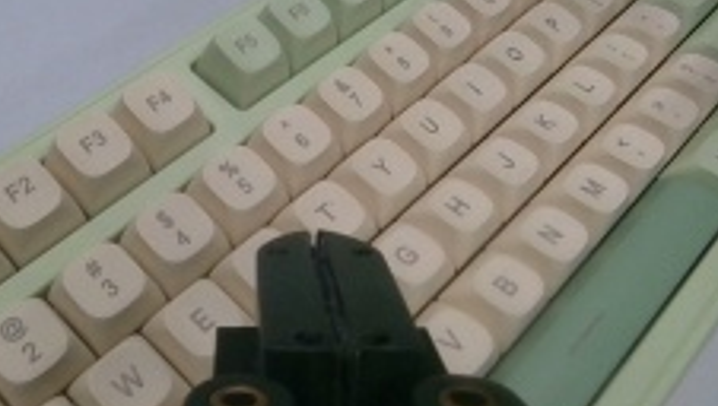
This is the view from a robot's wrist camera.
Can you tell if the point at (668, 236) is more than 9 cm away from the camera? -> Yes
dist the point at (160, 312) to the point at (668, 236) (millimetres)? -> Around 117 mm
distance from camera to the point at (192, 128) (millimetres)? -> Around 160 mm
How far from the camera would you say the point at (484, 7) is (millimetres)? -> Around 202 mm
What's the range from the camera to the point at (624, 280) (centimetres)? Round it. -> Around 16 cm
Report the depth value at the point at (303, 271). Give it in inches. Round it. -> Around 3 in
